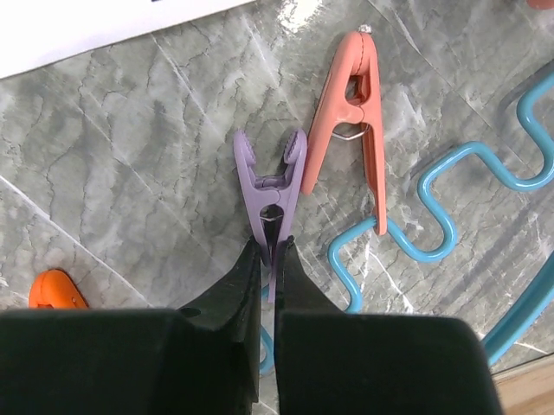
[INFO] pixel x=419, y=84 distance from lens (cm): 13
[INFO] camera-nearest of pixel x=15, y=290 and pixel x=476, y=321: pixel x=15, y=290
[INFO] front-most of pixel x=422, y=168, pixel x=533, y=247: pixel x=422, y=168
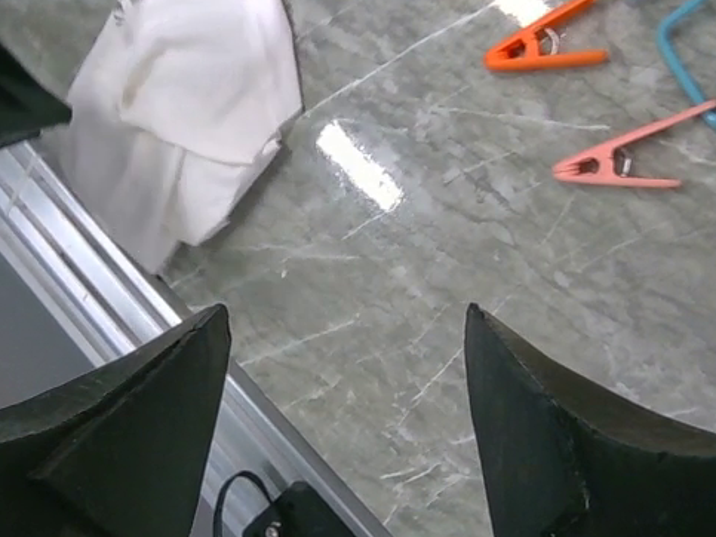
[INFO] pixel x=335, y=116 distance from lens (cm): 34
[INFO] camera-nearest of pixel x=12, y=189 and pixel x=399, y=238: pixel x=399, y=238
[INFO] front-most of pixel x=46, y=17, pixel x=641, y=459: pixel x=641, y=459
